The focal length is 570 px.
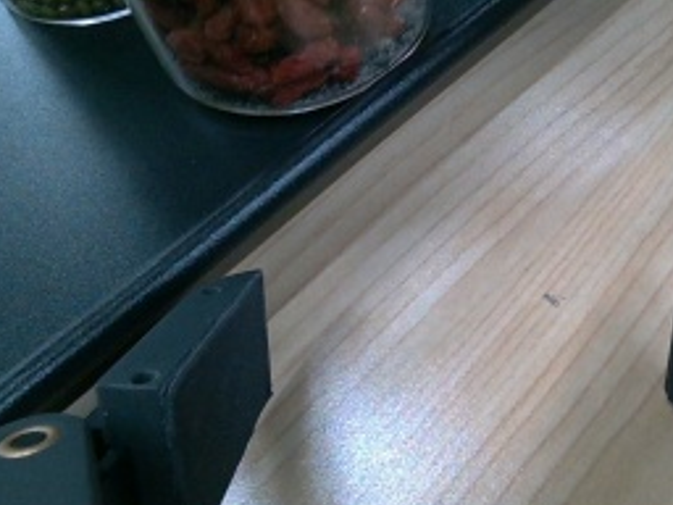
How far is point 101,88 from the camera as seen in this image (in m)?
0.149

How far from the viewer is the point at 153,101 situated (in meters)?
0.143

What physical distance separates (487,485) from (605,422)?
24 millimetres

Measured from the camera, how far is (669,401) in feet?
0.308

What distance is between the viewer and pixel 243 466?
0.342 feet

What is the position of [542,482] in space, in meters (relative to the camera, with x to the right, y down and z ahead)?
(0.035, 0.039, 0.092)

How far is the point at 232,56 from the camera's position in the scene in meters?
0.120

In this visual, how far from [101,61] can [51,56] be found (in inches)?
0.59

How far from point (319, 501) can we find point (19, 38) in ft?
0.474

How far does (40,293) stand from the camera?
0.119m

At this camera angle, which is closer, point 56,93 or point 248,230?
point 248,230

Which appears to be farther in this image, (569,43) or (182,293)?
(569,43)

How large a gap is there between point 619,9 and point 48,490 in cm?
16.8

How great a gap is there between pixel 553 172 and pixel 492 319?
40 millimetres

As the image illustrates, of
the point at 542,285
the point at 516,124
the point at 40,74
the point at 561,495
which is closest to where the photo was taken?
the point at 561,495

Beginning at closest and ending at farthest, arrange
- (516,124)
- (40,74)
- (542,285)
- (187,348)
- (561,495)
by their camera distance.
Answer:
(187,348) < (561,495) < (542,285) < (516,124) < (40,74)

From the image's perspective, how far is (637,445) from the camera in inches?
3.59

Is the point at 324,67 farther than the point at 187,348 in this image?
Yes

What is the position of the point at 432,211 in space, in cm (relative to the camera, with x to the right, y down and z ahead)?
(2.2, -0.9, 12.6)

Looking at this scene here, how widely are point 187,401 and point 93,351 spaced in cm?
4.5

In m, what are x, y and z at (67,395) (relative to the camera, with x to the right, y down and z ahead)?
(-0.045, 0.024, 0.103)

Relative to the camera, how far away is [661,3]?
0.489 feet

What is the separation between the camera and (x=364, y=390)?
0.107 metres
